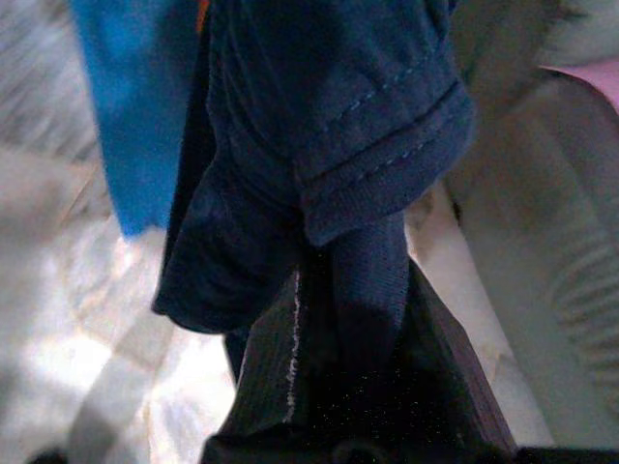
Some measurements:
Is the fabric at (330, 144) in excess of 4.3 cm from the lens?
yep
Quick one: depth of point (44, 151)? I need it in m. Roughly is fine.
Estimated at 0.86 m.
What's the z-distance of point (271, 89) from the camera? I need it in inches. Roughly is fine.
Its depth is about 3 in.
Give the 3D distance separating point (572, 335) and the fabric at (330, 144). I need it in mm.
Straight line: 605 mm.
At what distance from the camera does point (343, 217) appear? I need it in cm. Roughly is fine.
Around 7 cm.
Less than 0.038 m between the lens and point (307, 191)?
nope
